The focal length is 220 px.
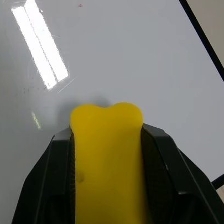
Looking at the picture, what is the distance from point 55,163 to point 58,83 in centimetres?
5.5

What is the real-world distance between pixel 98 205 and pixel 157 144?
31 mm

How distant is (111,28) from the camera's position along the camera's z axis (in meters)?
0.126

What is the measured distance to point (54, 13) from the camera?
0.391ft

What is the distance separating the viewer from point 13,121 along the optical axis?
0.102 meters

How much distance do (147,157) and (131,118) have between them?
0.061ft

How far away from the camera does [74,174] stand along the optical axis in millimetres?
83

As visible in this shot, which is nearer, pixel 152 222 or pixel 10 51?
pixel 152 222

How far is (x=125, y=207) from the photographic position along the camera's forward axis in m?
0.079

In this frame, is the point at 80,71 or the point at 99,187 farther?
the point at 80,71

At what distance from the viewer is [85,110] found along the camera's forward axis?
0.094 meters

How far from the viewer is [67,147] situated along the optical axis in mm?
76

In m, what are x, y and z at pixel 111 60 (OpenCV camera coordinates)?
(-0.001, -0.029, 0.123)

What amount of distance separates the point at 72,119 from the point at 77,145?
0.038ft

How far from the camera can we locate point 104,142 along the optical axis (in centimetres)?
8.8

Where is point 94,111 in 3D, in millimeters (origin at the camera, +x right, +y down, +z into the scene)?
(-8, 0, 94)
